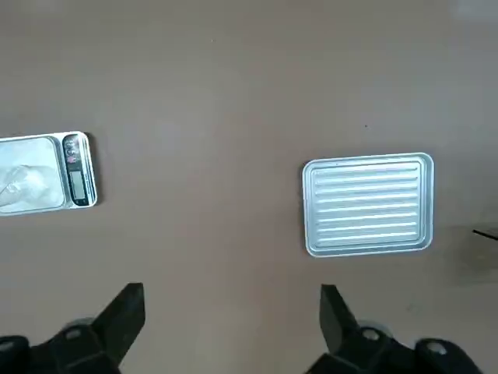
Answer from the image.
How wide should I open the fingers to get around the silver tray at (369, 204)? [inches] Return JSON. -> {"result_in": 10.2}
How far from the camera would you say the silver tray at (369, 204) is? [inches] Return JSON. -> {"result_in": 23.9}
